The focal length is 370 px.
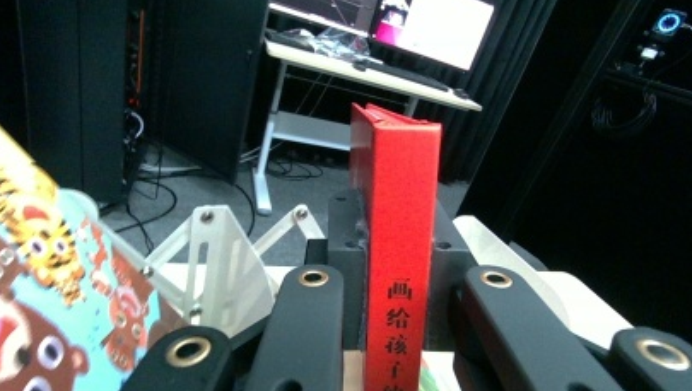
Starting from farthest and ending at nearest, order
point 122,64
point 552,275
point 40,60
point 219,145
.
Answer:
point 219,145 > point 122,64 > point 40,60 > point 552,275

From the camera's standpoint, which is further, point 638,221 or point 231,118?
point 231,118

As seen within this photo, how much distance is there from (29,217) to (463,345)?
185 millimetres

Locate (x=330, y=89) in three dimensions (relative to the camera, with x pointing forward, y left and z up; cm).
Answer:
(215.3, 8.8, 61.5)

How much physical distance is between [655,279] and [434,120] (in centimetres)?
155.5

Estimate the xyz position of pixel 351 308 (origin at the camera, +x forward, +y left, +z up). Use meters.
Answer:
(0.081, -0.001, -0.025)

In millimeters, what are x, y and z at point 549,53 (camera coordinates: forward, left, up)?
(1432, -795, 554)

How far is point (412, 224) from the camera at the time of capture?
0.073 meters

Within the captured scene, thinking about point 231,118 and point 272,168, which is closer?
point 231,118

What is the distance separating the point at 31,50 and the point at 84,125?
0.257 meters

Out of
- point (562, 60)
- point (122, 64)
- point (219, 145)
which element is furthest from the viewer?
point (219, 145)

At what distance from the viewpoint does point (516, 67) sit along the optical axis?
7.872ft

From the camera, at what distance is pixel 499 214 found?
1704 mm

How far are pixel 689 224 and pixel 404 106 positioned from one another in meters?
1.472

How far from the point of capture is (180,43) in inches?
64.65

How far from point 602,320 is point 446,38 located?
172.9cm

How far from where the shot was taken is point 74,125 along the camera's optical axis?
1.226 m

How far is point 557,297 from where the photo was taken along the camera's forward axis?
0.278m

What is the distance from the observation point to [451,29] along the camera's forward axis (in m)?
1.937

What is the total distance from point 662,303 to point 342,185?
1.550m

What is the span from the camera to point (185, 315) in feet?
0.939

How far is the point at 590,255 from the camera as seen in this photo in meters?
1.456
